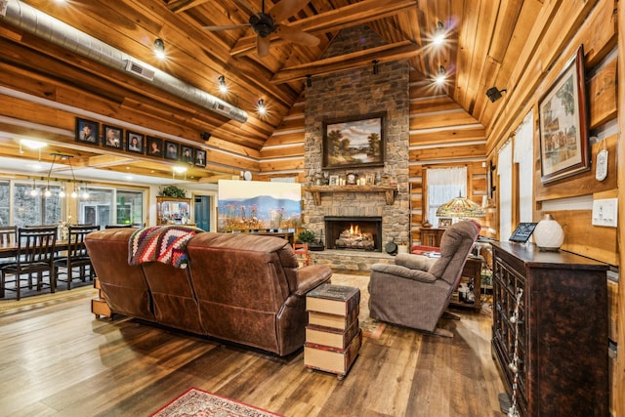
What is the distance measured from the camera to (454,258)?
2691 mm

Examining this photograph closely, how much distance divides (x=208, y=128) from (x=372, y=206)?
391cm

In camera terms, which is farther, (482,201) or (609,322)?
(482,201)

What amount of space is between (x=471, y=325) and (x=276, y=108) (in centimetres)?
604

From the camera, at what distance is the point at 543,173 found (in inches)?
86.6

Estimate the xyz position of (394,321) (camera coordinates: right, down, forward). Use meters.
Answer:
(0.85, 1.19, 2.98)

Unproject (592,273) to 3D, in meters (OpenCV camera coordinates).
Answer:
(1.25, 0.29, 1.27)

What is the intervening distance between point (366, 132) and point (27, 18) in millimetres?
5319

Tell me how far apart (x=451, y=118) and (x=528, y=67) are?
3274 millimetres

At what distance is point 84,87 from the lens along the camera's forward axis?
3982 mm

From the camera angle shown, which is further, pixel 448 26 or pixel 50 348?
pixel 448 26

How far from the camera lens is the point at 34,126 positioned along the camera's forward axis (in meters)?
3.55

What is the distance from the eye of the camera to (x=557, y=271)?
4.35 ft

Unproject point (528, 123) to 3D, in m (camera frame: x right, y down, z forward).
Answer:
(2.11, -0.83, 2.77)

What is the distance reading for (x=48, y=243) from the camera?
440 cm

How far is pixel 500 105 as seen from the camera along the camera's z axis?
400 centimetres

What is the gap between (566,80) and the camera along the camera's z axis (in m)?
1.74

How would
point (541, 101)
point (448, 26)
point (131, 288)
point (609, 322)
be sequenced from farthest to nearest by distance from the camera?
point (448, 26) > point (131, 288) > point (541, 101) > point (609, 322)

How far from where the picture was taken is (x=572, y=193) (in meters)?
1.73

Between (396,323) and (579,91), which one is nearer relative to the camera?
(579,91)

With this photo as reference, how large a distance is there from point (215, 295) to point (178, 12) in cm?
378

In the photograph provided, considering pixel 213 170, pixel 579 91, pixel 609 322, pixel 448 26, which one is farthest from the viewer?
pixel 213 170

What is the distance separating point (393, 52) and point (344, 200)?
122 inches
